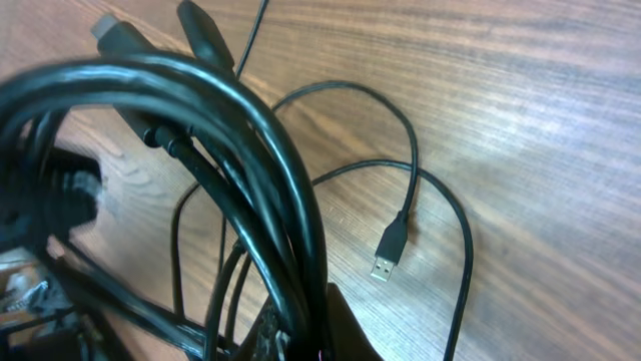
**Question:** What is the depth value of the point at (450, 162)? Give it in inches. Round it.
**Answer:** Looks like 9 inches.

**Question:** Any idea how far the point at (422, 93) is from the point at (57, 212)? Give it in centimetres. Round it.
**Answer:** About 22 centimetres.

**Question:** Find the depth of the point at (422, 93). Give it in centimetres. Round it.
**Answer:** I'd say 24 centimetres.

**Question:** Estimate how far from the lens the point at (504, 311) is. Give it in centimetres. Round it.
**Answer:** Depth: 21 centimetres.

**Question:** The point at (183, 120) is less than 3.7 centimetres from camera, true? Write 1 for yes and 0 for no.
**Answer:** 0

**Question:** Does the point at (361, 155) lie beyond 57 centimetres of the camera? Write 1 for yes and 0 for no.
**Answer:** 0

